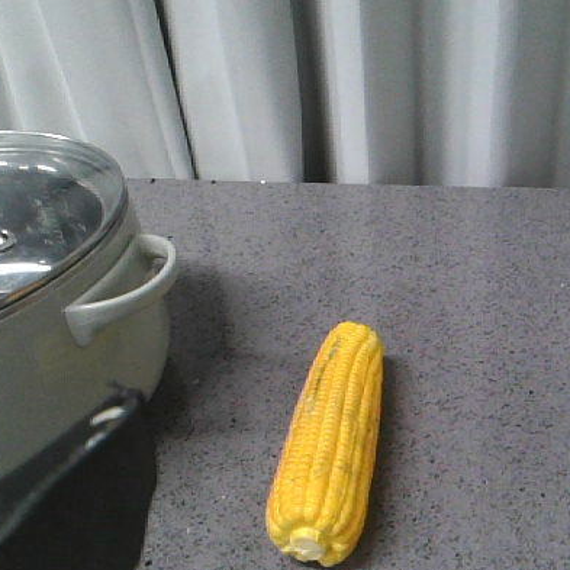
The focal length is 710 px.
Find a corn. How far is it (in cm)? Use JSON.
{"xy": [319, 495], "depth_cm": 34.4}
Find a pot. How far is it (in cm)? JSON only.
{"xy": [39, 283], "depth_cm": 34.3}
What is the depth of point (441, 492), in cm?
40.0
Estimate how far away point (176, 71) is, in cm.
70.9
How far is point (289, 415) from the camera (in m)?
0.454
